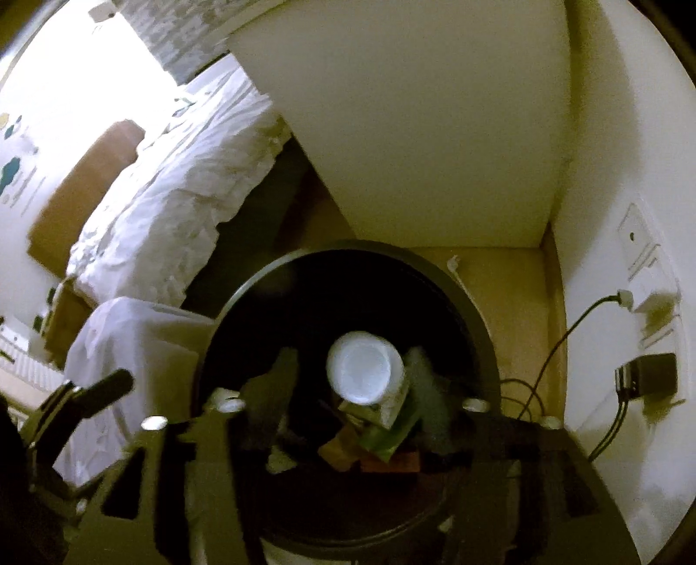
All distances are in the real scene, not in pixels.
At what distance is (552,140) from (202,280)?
826 millimetres

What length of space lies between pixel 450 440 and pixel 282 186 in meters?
0.897

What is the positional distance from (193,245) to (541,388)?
0.880m

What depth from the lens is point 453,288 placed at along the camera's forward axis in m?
0.186

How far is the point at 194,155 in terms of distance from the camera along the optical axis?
0.640 m

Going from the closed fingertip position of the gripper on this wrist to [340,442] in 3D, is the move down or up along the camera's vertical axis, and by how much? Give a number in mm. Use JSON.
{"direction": "down", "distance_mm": 180}

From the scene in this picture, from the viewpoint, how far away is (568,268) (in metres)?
0.462

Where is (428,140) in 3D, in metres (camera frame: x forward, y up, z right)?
(0.447, 0.290, 0.153)

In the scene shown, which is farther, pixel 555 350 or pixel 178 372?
pixel 555 350

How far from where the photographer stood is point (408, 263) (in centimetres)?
21.0

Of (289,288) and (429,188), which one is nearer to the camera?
(289,288)

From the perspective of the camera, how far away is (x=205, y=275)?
59.4cm

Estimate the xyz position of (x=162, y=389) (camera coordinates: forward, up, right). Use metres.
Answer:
(0.190, -0.091, -0.171)

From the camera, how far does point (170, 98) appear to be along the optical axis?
1.444m

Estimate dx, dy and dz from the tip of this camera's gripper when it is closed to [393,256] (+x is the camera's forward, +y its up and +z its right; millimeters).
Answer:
(89, 65, 34)

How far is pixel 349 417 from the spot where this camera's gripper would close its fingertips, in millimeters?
291

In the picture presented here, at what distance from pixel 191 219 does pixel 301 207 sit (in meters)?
0.537

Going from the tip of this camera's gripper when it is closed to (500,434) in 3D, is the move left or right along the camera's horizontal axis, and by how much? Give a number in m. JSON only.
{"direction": "right", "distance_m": 0.043}

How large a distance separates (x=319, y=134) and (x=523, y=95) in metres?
0.408

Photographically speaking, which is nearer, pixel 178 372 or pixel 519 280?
pixel 178 372

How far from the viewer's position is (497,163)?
17.45 inches

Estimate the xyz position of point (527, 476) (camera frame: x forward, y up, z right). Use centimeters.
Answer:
(5.1, -5.5, 5.2)

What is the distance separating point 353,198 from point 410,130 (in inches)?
10.09

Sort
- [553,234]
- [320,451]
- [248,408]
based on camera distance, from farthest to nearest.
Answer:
[553,234], [320,451], [248,408]

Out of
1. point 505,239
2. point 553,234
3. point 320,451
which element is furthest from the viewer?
point 505,239

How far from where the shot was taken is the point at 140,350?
20.2cm

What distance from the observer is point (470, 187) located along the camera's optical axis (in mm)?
529
